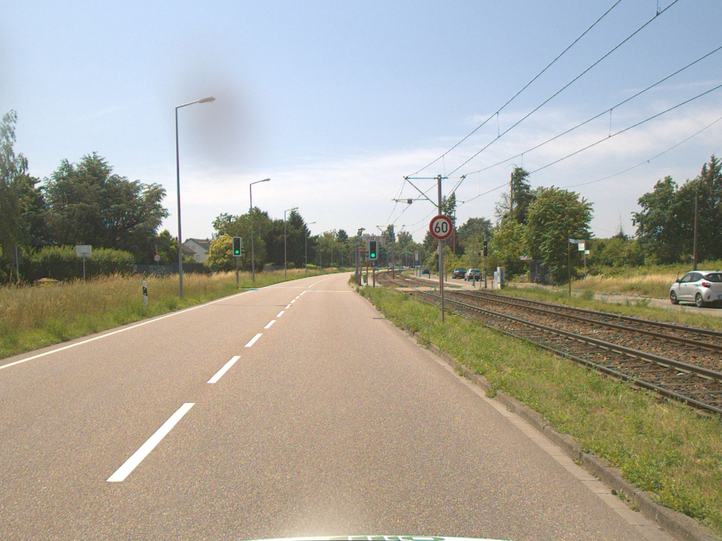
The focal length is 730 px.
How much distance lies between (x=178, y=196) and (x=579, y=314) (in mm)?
17383

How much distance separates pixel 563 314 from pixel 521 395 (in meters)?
18.3

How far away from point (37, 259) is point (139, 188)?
74.7 feet

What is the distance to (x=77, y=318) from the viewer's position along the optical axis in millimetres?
18056

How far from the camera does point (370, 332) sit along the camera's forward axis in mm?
17204

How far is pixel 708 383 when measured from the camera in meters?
11.2

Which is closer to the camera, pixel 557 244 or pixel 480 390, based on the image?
pixel 480 390

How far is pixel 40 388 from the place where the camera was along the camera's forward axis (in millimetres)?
8972

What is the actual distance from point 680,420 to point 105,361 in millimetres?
8486

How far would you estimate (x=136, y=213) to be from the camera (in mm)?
71798

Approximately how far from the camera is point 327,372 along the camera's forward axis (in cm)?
1045

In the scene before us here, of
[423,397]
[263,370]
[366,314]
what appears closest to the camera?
[423,397]

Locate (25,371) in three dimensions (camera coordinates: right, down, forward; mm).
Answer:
(-4902, 1409, 10575)

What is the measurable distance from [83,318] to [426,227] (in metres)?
8.82

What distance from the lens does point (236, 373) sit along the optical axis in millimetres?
10219

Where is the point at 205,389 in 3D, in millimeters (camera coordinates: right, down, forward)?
(-1891, 1387, 8855)

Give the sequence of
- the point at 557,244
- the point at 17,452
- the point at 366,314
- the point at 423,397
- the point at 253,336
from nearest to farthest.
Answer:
the point at 17,452 < the point at 423,397 < the point at 253,336 < the point at 366,314 < the point at 557,244

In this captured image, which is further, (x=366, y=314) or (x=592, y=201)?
(x=592, y=201)

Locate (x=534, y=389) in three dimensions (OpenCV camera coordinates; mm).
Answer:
(1920, 1265, 8127)

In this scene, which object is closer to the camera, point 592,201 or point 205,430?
point 205,430

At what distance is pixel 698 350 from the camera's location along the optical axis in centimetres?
1498

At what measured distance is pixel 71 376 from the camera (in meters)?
10.0

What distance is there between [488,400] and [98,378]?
17.3ft
